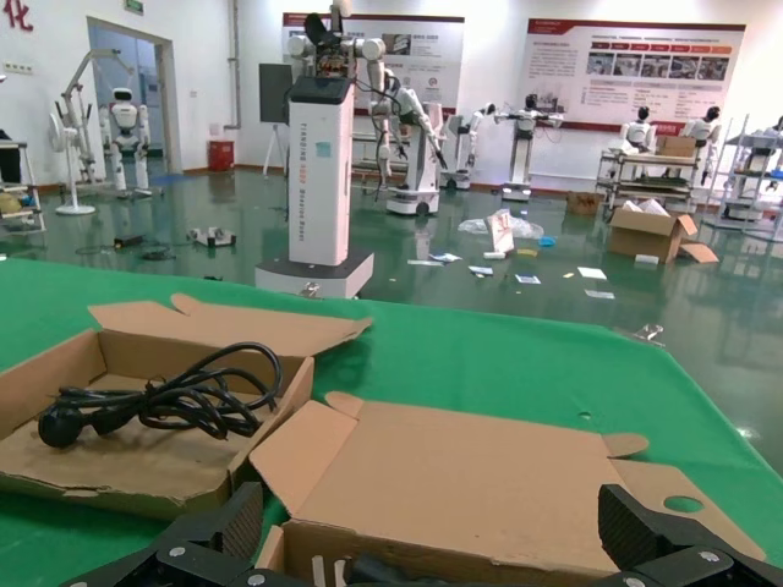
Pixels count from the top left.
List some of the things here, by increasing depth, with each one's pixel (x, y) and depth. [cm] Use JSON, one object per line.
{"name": "open brown cardboard box", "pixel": [448, 495], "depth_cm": 34.4}
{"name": "open brown cardboard box", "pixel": [138, 470], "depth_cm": 39.1}
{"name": "black power cable", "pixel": [200, 398], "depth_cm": 39.5}
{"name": "white humanoid robot", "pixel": [319, 257], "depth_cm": 267.6}
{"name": "open brown cardboard box", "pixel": [633, 232], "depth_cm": 442.9}
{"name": "white standing fan", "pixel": [61, 138], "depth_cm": 477.4}
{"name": "clear plastic bag", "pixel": [520, 228], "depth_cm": 487.2}
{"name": "white humanoid robot", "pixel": [132, 121], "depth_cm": 514.5}
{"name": "white humanoid robot", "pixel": [706, 130], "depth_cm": 532.8}
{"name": "white humanoid robot", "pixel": [419, 193], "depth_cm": 537.4}
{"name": "white humanoid robot", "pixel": [638, 136], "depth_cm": 553.4}
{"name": "wall poster", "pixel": [597, 75], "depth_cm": 610.9}
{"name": "wall poster", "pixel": [425, 53], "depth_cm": 640.5}
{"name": "white humanoid robot", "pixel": [518, 187], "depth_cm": 644.0}
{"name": "white humanoid robot", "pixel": [459, 176], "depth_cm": 668.0}
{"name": "red box", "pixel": [220, 153], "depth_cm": 668.1}

